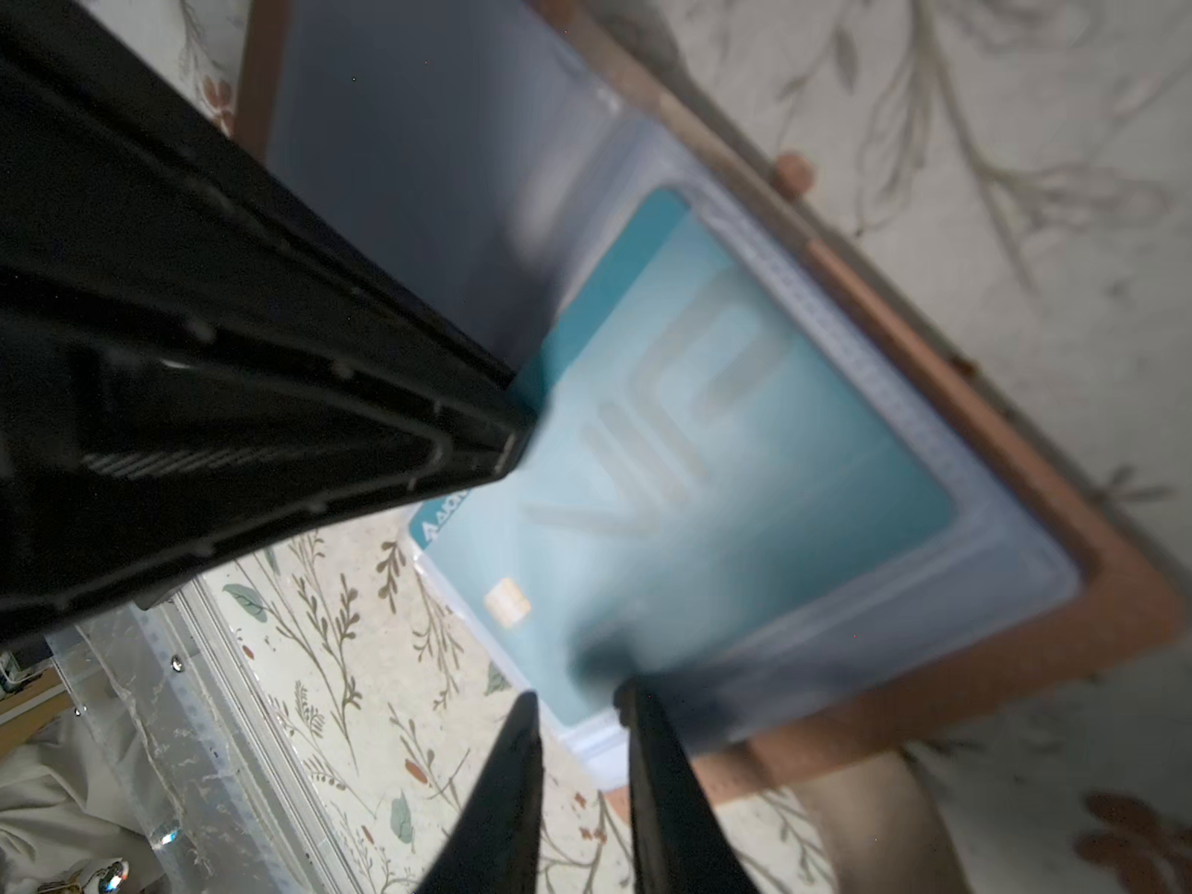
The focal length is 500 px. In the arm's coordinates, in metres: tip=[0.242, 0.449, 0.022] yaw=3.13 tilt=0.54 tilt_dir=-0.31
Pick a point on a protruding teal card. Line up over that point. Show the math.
Protruding teal card: pixel (711, 465)
Going straight down, the gripper lands at: (602, 713)
Error right in the picture: about 0.017 m
Error up in the picture: about 0.051 m
Picture right, in the arm's axes = (cos(yaw), sin(yaw)) = (cos(3.13), sin(3.13)) = (-1.000, 0.012)
Picture up, in the arm's axes = (-sin(yaw), cos(yaw)) = (-0.012, -1.000)
Move = error right * picture right + error up * picture up = 0.017 * (-1.000, 0.012) + 0.051 * (-0.012, -1.000) = (-0.018, -0.051) m
Goal = tip + move = (0.242, 0.449) + (-0.018, -0.051) = (0.224, 0.398) m
Length of the move = sqrt((-0.018)^2 + (-0.051)^2) = 0.054 m
Lined up before moving (within 0.02 m)? 0.054 >= 0.02, so no
